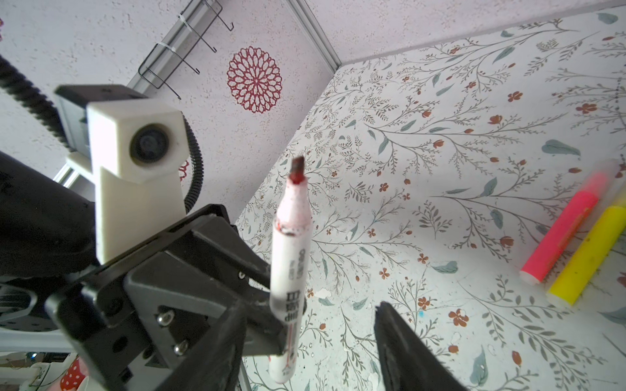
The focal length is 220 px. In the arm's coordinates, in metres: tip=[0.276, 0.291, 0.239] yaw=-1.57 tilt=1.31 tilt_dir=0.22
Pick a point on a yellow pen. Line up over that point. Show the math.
Yellow pen: pixel (566, 289)
Going straight down, the gripper lands at: (308, 314)
Error right in the picture ≈ 0.117 m
Error up in the picture ≈ 0.040 m
Picture right, in the arm's axes = (cos(yaw), sin(yaw)) = (cos(-1.57), sin(-1.57)) = (0.001, -1.000)
Picture up, in the arm's axes = (-sin(yaw), cos(yaw)) = (1.000, 0.001)
Move = error right · picture right + error up · picture up = 0.117 · (0.001, -1.000) + 0.040 · (1.000, 0.001) = (0.040, -0.117) m
Goal = tip + move = (0.276, 0.291) + (0.040, -0.117) = (0.316, 0.174) m
Length of the move = √(0.040² + (-0.117)²) = 0.124 m
Already lined up (within 0.02 m)? 0.124 ≥ 0.02, so no
